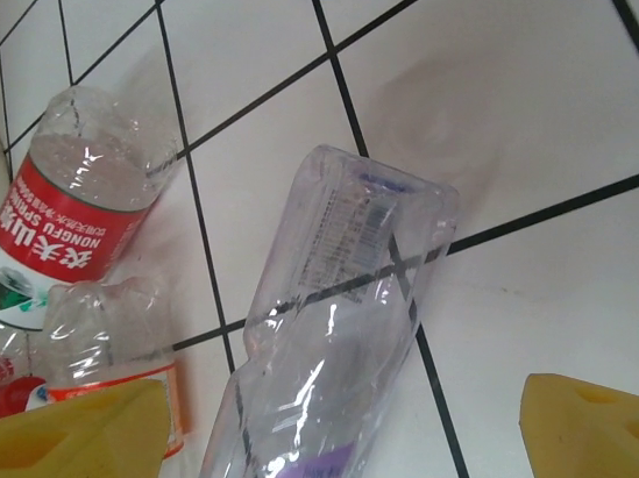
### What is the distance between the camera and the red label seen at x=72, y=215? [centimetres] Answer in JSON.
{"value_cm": 22.2}

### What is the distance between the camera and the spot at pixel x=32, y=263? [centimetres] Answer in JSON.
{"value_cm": 23.3}

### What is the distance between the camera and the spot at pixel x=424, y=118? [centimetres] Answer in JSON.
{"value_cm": 17.6}

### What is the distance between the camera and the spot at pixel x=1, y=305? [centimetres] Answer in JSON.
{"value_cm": 24.4}

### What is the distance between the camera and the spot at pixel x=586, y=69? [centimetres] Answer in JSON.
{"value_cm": 14.5}

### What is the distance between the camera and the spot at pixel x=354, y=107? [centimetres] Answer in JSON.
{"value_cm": 19.4}

